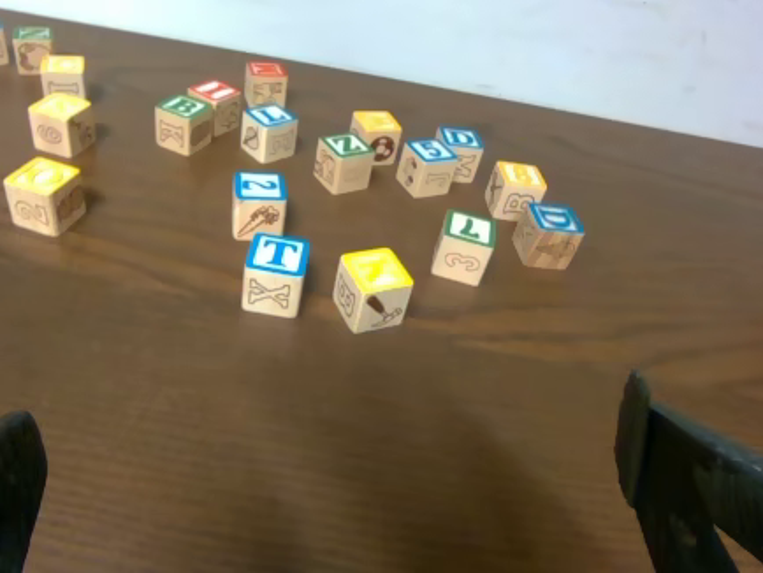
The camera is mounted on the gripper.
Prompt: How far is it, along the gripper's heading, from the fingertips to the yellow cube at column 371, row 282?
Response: approximately 18.1 cm

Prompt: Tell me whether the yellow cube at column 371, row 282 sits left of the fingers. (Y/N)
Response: N

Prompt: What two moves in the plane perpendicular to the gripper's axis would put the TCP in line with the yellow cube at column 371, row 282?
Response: right: 2.2 cm, down: 6.0 cm

